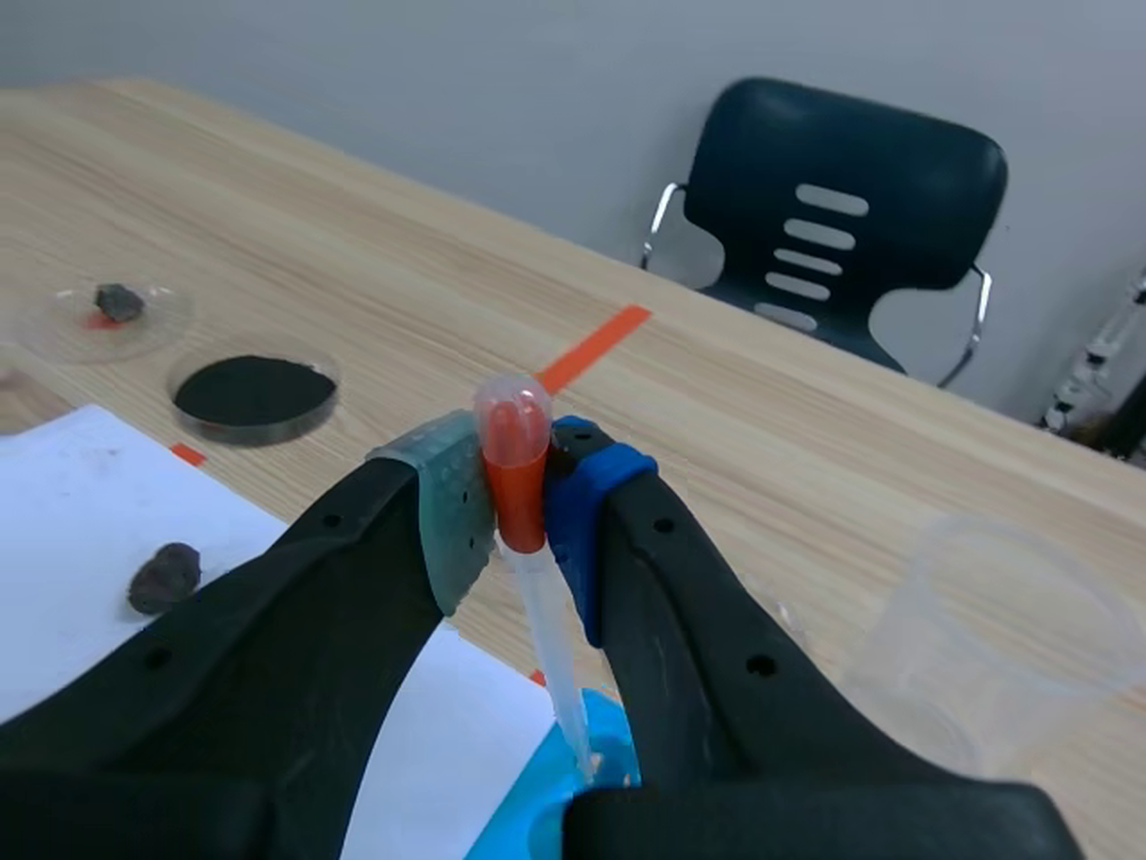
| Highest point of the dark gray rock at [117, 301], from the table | 1.9 cm |
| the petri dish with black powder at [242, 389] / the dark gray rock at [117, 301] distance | 10.8 cm |
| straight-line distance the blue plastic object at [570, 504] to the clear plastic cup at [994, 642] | 25.1 cm |
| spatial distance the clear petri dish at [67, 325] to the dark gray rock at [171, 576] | 23.4 cm |
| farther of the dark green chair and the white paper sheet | the dark green chair |
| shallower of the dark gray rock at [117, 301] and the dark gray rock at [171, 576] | the dark gray rock at [171, 576] |
